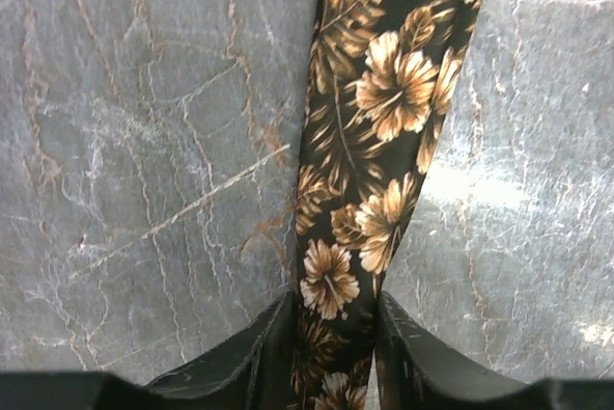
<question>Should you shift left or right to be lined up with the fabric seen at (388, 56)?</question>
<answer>Right.</answer>
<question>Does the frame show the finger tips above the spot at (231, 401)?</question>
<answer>Yes.</answer>
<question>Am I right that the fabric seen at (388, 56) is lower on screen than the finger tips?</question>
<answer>No.</answer>
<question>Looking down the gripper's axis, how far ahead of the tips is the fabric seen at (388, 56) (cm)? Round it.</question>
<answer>Around 3 cm forward.</answer>
